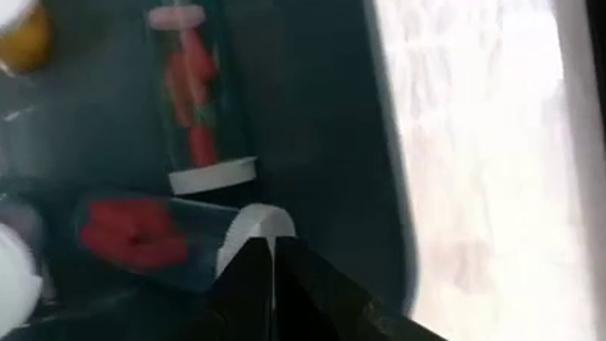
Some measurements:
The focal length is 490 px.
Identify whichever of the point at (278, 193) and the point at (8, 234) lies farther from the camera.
the point at (278, 193)
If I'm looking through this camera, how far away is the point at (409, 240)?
4.2 in
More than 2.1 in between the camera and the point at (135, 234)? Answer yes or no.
yes
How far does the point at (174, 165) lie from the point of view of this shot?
6.1 in
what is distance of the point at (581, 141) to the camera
9.2 in
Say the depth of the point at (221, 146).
6.0 in
